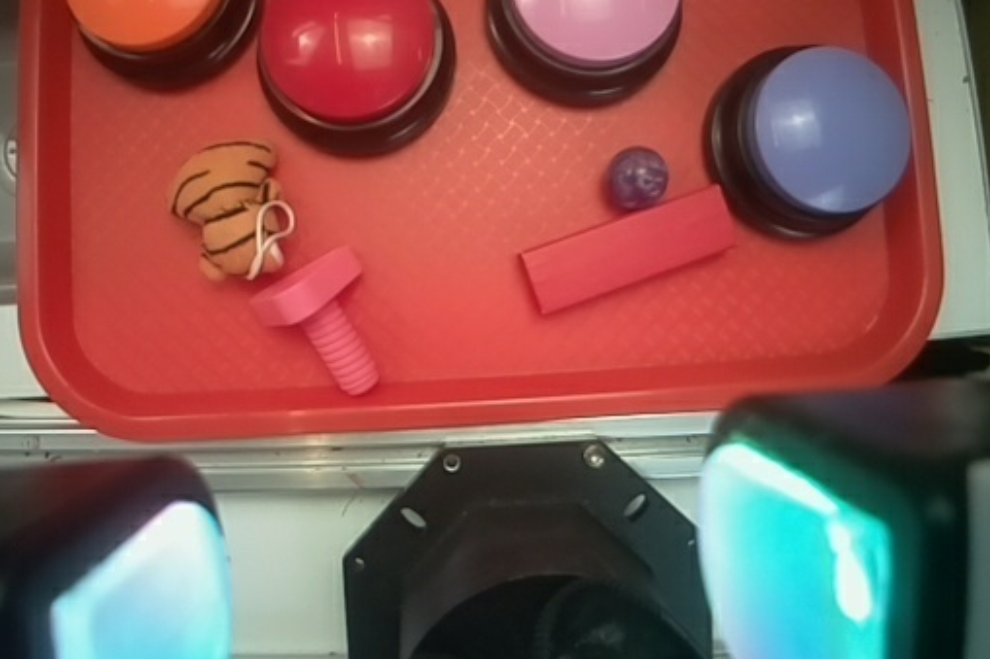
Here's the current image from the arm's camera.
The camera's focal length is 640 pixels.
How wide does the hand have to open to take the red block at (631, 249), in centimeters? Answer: 3
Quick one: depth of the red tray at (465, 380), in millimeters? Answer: 283
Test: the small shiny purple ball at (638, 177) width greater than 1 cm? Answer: yep
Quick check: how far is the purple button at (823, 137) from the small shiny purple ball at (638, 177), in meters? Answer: 0.08
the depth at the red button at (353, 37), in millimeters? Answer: 250
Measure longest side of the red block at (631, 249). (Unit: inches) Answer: 4
